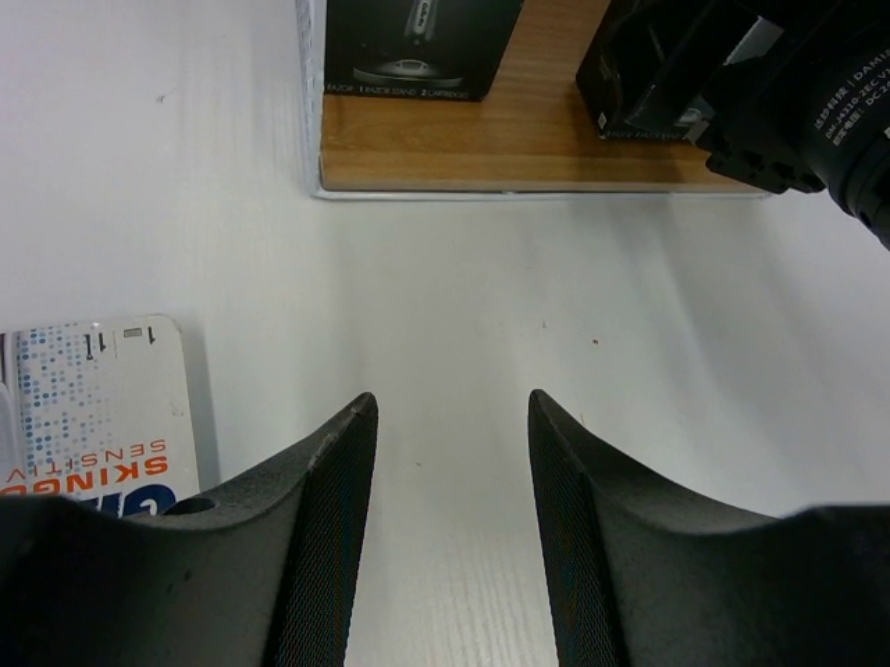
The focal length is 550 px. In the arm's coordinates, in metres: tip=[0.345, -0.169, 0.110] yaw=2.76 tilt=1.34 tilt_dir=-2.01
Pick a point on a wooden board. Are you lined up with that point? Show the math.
Wooden board: at (526, 139)
Where the gripper would land if lowered vertically: (393, 475)
Gap right in the picture: about 0.065 m
Gap up in the picture: about 0.191 m
Picture right, in the arm's axes = (cos(yaw), sin(yaw)) = (cos(2.76), sin(2.76)) = (-0.928, 0.372)
Picture up, in the arm's axes = (-sin(yaw), cos(yaw)) = (-0.372, -0.928)
Move = gap right * picture right + gap up * picture up = 0.065 * (-0.928, 0.372) + 0.191 * (-0.372, -0.928) = (-0.131, -0.153) m
Goal = tip + move = (0.345, -0.169) + (-0.131, -0.153) = (0.214, -0.322) m
Distance to move = sqrt((-0.131)^2 + (-0.153)^2) = 0.201 m
Lined up (within 0.02 m)? 0.201 >= 0.02, so no
